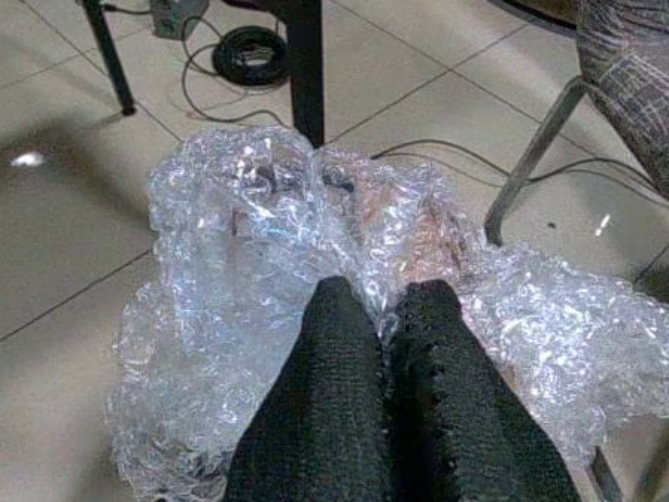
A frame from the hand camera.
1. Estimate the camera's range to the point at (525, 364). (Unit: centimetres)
Judging by eye, the point at (525, 364) is 11.6 cm from the camera.
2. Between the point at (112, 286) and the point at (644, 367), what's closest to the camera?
Of the point at (112, 286) and the point at (644, 367), the lower depth value goes to the point at (644, 367).
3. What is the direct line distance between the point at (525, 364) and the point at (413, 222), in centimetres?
The Euclidean distance from the point at (525, 364) to the point at (413, 222) measures 3.6 cm.
